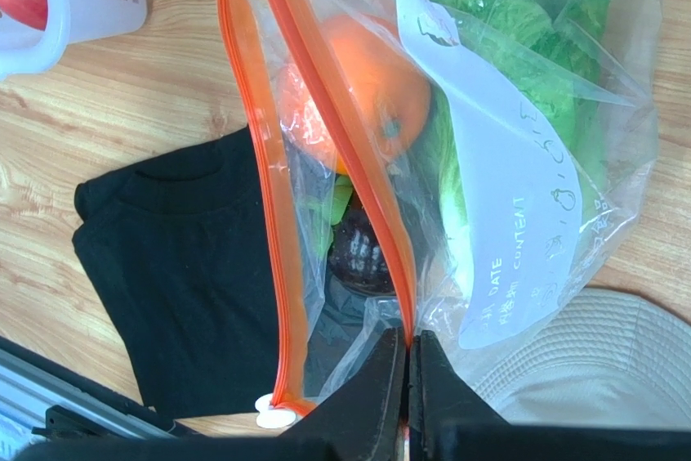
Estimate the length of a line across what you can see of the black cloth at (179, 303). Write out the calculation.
True span ≈ 23.2 cm
Edge pixels: (158, 156), (195, 415)
Apparent span = √((195 - 158)² + (415 - 156)²) = 262 px
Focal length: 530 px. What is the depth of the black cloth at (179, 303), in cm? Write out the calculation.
Depth = focal length × true span / apparent span = 530 × 23.2 / 262 = 46.9 cm
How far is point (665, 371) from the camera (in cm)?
30.2
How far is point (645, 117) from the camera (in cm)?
29.6
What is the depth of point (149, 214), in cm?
43.0
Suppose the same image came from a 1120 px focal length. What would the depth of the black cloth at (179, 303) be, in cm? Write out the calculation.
Depth = focal length × true span / apparent span = 1120 × 23.2 / 262 = 99.2 cm
